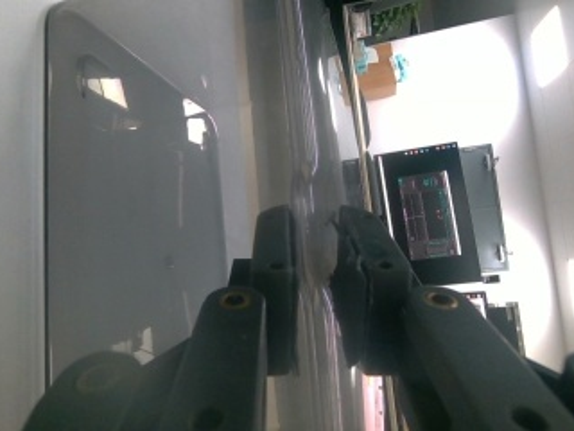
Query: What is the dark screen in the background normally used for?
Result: Displaying output from a computer
Query: Estimate depth: point <33, 36>. I need it in centimeters. A rough figure will do. Return JSON.
Result: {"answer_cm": 15}
Query: Taking depth into account, what's the distance between point <94, 182> and the point seen at <135, 223> (centimeters)? A rough figure will do. Return JSON.
Result: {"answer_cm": 3}
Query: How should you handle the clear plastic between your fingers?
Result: Grip it gently but securely, and move slowly so it doesn't bend, crack or slip.
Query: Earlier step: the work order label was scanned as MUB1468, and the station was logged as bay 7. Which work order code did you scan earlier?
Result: MUB1468
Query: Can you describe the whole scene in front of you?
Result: My two dark gripper fingers are around a clear, shiny plastic piece, with a smooth grey surface beside it. The view is turned on its side, and the background shows a bright room with monitors, a brown cardboard box and some green leaves.
